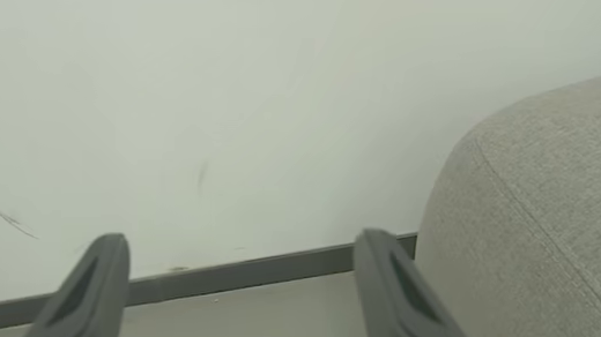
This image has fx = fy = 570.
Prompt: Distance of the spot at pixel column 531, row 164 from the lens, in centimetres? No need to be exact.
Response: Approx. 38 centimeters.

Prompt: Distance of the spot at pixel column 516, row 197 from the lens, in centimetres? No need to be exact.
Response: Approx. 37 centimeters.

Prompt: Distance of the spot at pixel column 237, row 68 from the lens, in centimetres? No need to be exact.
Response: Approx. 68 centimeters.

Prompt: Distance of the spot at pixel column 194, row 5 from the lens, in centimetres? No need to be exact.
Response: Approx. 64 centimeters.

Prompt: Distance of the spot at pixel column 381, row 208 from the lens, in centimetres? No need to be exact.
Response: Approx. 79 centimeters.

